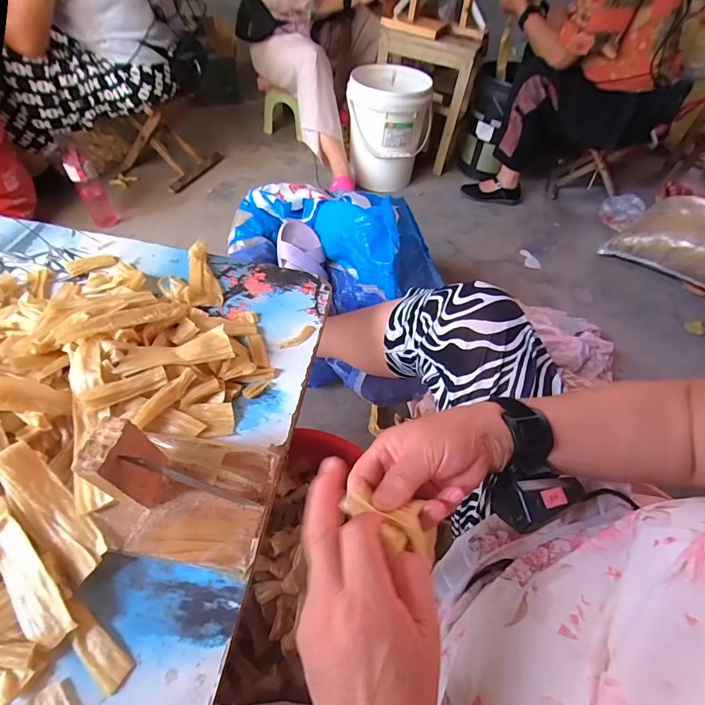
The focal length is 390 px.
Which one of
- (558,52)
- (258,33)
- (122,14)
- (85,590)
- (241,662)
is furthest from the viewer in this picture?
(258,33)

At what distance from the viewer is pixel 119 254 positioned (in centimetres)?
48.1

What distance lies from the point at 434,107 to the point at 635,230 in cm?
78.7

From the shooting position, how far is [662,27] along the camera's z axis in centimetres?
110.1

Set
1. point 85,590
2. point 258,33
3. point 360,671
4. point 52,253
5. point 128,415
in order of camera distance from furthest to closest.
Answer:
point 258,33, point 52,253, point 128,415, point 85,590, point 360,671

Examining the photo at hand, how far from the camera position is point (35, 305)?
1.257 ft

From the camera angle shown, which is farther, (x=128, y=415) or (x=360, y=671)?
(x=128, y=415)

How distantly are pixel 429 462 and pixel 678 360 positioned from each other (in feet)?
3.826

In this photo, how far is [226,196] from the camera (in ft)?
4.409

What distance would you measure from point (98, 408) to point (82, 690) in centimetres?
18.3

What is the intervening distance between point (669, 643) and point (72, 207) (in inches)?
63.87

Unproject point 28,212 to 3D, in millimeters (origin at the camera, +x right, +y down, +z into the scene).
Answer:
(-919, -398, 1100)

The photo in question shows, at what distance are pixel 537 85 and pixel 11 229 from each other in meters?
1.331

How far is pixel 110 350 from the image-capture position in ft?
1.112

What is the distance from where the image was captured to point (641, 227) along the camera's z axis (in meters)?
1.216

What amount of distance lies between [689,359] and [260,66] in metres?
1.628

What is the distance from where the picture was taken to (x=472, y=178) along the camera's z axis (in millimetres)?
1482

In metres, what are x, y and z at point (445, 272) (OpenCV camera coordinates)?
(0.300, -0.260, 1.254)

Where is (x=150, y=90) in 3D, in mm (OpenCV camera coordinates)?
(-558, -723, 1071)

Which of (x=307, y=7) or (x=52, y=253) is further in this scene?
(x=307, y=7)

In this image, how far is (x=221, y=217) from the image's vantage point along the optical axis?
4.171 ft

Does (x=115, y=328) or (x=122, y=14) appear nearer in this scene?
(x=115, y=328)

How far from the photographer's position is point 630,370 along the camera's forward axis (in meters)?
1.034
